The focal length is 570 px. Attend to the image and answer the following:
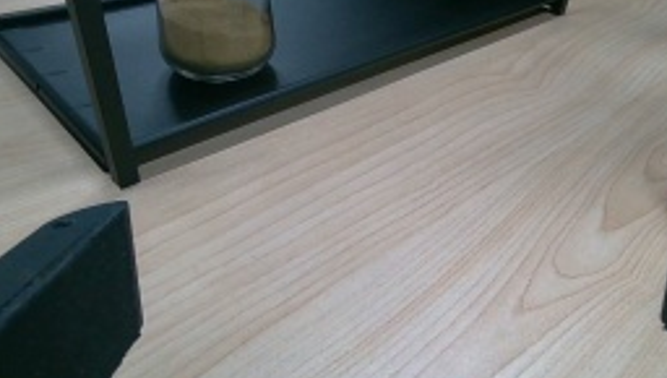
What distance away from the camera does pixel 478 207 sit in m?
0.294

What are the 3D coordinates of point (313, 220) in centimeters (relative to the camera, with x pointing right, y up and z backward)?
(-1.0, -1.5, -28.1)

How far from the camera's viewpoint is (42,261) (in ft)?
0.237

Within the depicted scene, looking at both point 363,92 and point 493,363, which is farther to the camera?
point 363,92

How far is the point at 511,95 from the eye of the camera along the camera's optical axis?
0.397 m

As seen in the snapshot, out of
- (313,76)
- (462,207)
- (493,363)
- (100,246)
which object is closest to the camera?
(100,246)

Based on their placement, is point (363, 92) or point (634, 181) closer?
point (634, 181)

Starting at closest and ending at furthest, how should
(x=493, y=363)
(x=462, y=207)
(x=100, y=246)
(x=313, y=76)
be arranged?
(x=100, y=246) < (x=493, y=363) < (x=462, y=207) < (x=313, y=76)

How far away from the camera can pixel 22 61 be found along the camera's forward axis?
374 mm

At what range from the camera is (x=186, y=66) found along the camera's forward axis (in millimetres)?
351

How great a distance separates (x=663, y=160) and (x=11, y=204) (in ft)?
1.191

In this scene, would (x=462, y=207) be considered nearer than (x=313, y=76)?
Yes

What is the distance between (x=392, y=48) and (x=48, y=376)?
0.369 m

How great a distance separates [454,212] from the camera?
291 millimetres

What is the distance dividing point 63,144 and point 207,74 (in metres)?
0.093

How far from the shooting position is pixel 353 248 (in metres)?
0.265

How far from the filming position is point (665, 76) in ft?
1.406

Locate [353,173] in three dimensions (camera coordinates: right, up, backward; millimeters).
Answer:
(11, 9, -314)

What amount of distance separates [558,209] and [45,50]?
0.350 m

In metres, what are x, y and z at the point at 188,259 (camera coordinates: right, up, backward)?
(-0.065, -0.032, -0.255)

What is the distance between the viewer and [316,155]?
1.074ft

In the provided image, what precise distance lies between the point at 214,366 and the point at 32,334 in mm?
153

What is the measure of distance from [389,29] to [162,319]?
0.306 metres
